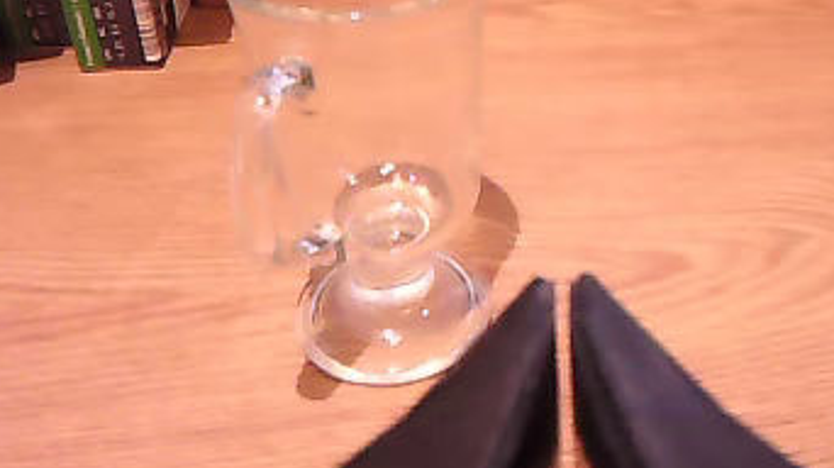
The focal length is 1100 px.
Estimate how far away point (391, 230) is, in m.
0.264
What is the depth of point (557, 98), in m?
0.400
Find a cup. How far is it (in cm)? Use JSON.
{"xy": [308, 188], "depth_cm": 25.1}
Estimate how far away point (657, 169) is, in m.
0.362
